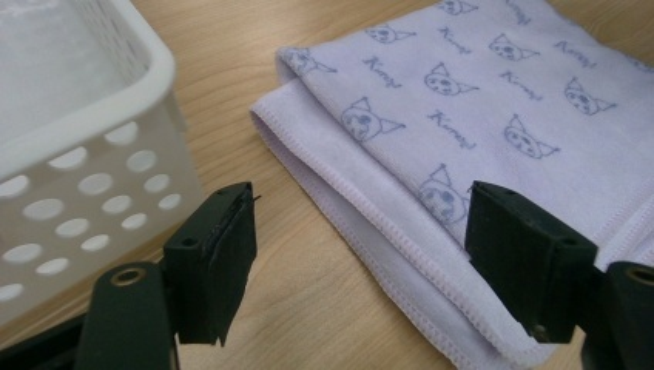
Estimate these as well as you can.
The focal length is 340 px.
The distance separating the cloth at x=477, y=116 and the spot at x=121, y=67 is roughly 7.9 inches.
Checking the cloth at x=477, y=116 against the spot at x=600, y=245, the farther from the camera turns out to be the cloth at x=477, y=116.
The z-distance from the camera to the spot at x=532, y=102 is 7.3 inches.
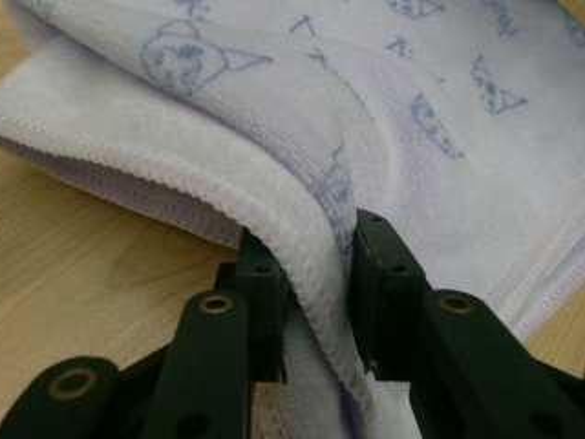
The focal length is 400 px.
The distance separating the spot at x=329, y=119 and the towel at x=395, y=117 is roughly 1.4 inches.
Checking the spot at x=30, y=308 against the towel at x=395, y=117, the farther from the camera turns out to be the towel at x=395, y=117.
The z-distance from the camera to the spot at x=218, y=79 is 3.4 inches.
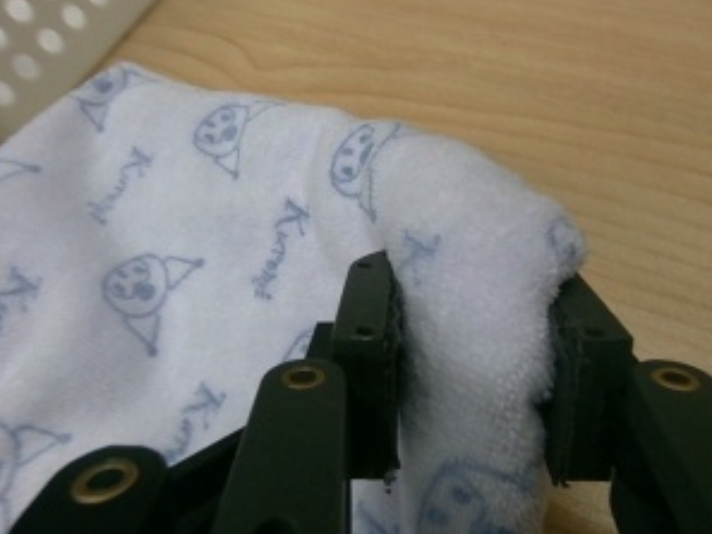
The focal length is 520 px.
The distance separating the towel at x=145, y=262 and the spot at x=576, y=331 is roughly 4.6 inches.
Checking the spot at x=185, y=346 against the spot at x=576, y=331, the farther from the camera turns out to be the spot at x=185, y=346.
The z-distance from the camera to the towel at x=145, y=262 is 5.8 inches.
